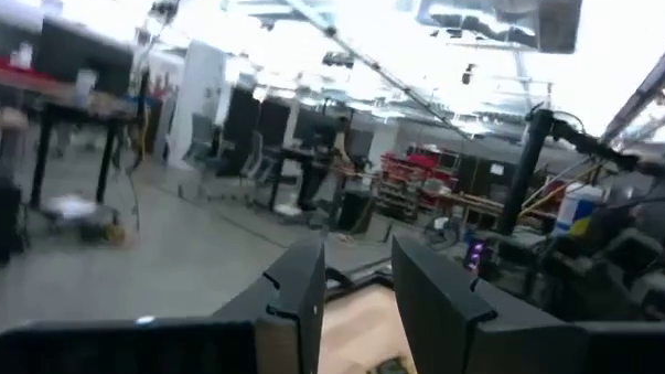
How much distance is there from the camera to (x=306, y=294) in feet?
0.219

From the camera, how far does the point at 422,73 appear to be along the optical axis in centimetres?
505.7

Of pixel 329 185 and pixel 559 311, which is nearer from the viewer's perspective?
pixel 559 311

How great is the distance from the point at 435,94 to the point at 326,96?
1.545 m

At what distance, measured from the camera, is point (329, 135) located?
4.394 metres

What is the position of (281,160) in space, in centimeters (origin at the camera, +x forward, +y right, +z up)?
(447.8, -63.4, 33.1)

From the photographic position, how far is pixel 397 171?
486.6 cm

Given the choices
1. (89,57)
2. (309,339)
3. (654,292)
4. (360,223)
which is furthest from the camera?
(360,223)

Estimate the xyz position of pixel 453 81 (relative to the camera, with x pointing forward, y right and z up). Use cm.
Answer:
(493.2, 167.9, 146.5)

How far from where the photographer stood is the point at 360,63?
507.3 centimetres

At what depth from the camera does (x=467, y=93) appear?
4.952 metres

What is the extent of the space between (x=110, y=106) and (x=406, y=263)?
3613 millimetres

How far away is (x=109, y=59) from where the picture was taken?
2977 millimetres

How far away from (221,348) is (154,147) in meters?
5.172

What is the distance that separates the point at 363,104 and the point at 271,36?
1.596 meters

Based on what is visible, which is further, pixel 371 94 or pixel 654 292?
pixel 371 94

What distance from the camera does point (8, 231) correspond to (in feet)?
6.957

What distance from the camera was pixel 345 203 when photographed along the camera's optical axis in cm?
423.8

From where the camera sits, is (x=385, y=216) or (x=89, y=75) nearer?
(x=89, y=75)

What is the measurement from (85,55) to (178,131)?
1.817 metres

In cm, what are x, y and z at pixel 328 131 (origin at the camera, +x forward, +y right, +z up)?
(440.2, -5.4, 67.8)

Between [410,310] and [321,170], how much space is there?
426.4 cm

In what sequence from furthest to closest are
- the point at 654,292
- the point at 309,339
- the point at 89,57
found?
the point at 89,57, the point at 654,292, the point at 309,339
